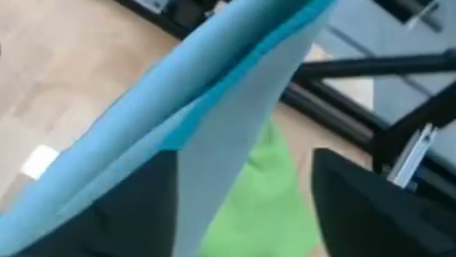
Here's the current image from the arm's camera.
[request] does moving the light blue towel at column 194, row 111 to the green towel at column 262, row 239 mean bringing it closer to the camera or farther from the camera?
[reply] farther
[request] When the light blue towel at column 194, row 111 is moved to the green towel at column 262, row 239, is the motion up or down in the image?
[reply] down
[request] The gripper should line up with the light blue towel at column 194, row 111; which way should it move sideways?
[reply] left
[request] what side of the green towel at column 262, row 239 is the gripper on, horizontally speaking, in this image?
[reply] left
